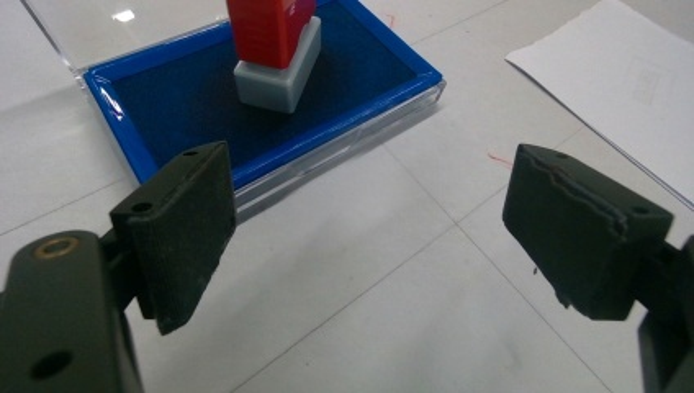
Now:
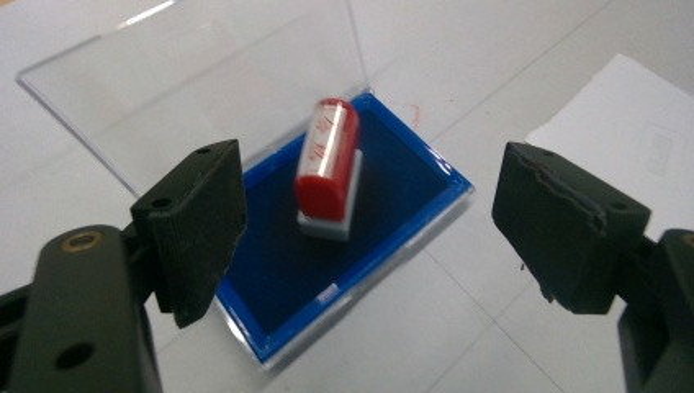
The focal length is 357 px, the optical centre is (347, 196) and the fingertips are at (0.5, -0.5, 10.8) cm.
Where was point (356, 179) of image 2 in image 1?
[309, 43]
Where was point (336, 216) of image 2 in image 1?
[278, 64]
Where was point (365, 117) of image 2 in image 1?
[331, 5]
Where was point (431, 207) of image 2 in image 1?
[394, 93]
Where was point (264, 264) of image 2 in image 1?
[189, 126]
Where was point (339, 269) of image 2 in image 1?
[278, 140]
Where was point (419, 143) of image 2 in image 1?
[387, 33]
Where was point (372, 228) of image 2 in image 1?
[323, 105]
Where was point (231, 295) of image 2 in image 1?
[140, 151]
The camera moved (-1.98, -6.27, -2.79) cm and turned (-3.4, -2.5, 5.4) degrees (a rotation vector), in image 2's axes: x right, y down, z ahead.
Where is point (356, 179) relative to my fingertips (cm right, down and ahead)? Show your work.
Same point in image 1: (309, 43)
Lens distortion: small
Without the rotation = (309, 43) rotated by (3.4, 2.5, -5.4) degrees = (308, 22)
Parallax in y = 22 - 179 = -157 px
Pixels from centre = 22 - 196 = -174 px
Depth = (focal length · move down - pixels from centre · move ahead) / parallax = (357 · (-6.27) - (-174) · (-2.79)) / (-157) = (-2238.39 - 485.46) / (-157) = -2723.85 / (-157) = 17.3 cm
Right of the camera = (x - centre x) · depth / focal length = (356 - 347) · 17.3 / 357 = 0.4 cm
Down from the camera = (y - centre y) · depth / focal length = (179 - 196) · 17.3 / 357 = -0.8 cm
Offset = (right, down, depth) - fingertips = (0.4, -0.8, 17.3) - (0.5, -0.5, 10.8) = (-0.1, -0.3, 6.5) cm
Between the fingers? no
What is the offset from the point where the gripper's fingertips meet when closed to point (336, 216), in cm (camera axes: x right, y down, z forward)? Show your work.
Same point in image 1: (278, 64)
Lens distortion: small
Without the rotation = (278, 64) rotated by (3.4, 2.5, -5.4) degrees = (279, 47)
Parallax in y = 47 - 216 = -169 px
Pixels from centre = 47 - 196 = -149 px
Depth = (focal length · move down - pixels from centre · move ahead) / parallax = (357 · (-6.27) - (-149) · (-2.79)) / (-169) = (-2238.39 - 415.71) / (-169) = -2654.1 / (-169) = 15.7 cm
Right of the camera = (x - centre x) · depth / focal length = (336 - 347) · 15.7 / 357 = -0.5 cm
Down from the camera = (y - centre y) · depth / focal length = (216 - 196) · 15.7 / 357 = 0.9 cm
Offset = (right, down, depth) - fingertips = (-0.5, 0.9, 15.7) - (0.5, -0.5, 10.8) = (-1.0, 1.4, 4.9) cm
Between the fingers? no
